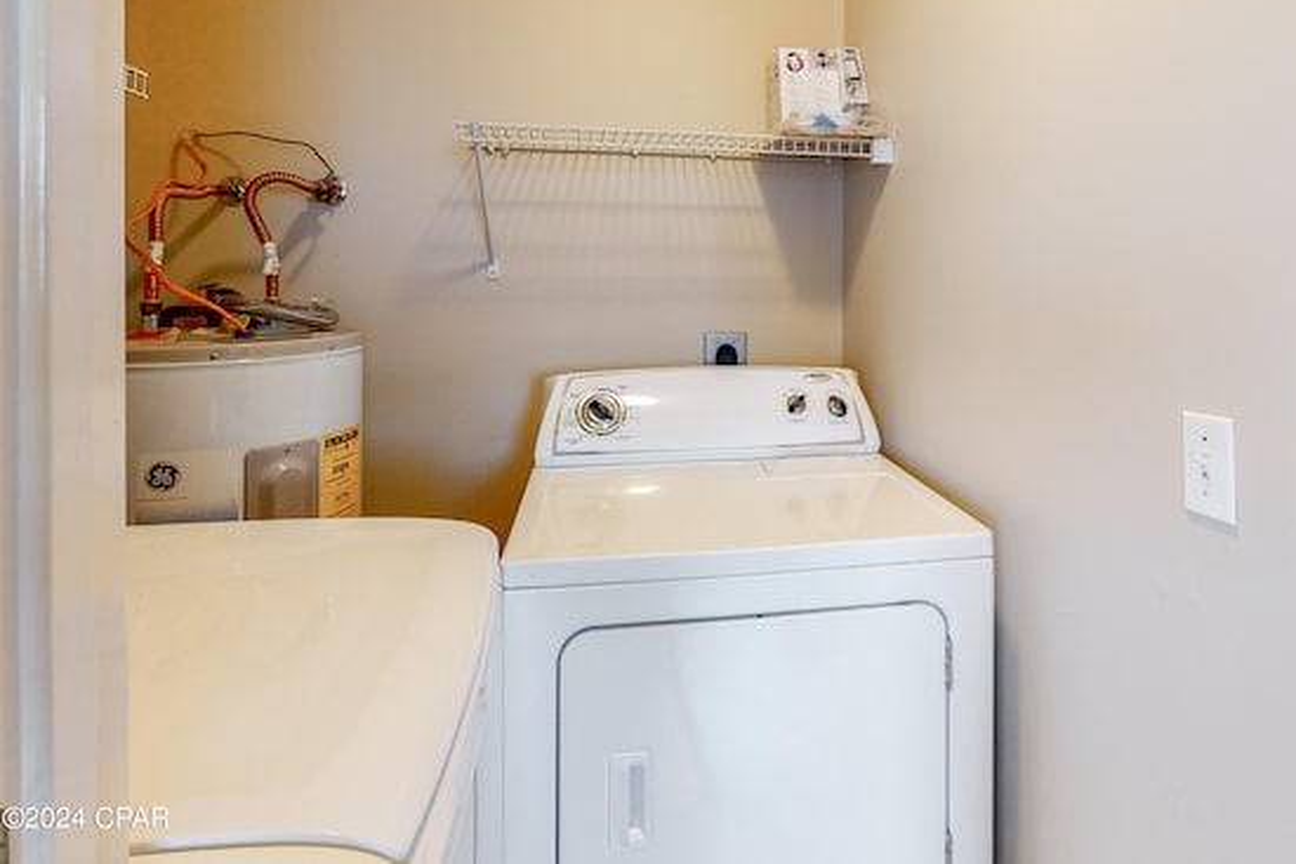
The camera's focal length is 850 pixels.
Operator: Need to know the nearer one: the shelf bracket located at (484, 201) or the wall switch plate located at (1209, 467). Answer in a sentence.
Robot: The closer one is the wall switch plate.
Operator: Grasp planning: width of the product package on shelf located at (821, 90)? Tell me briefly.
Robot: 0.19 metres, roughly.
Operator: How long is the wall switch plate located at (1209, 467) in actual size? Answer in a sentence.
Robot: I make the wall switch plate located at (1209, 467) about 0.11 metres.
